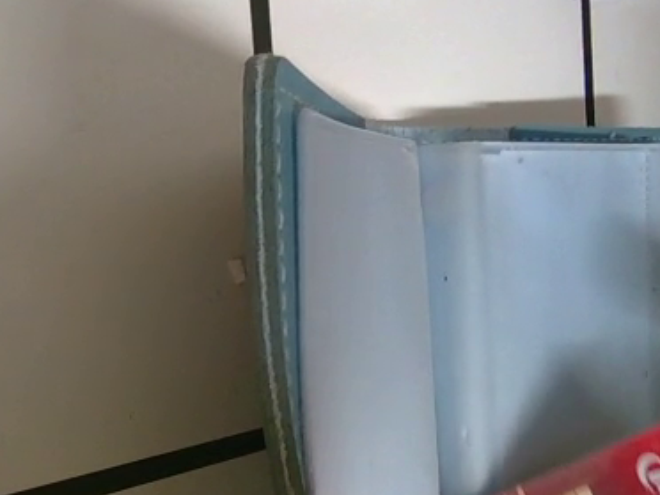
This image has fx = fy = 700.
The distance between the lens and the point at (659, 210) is 176 millimeters.
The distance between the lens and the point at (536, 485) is 136 millimeters.
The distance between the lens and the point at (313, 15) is 131 millimeters.
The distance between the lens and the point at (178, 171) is 112 millimeters.
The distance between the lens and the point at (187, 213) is 113 millimeters.
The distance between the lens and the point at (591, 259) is 164 millimeters.
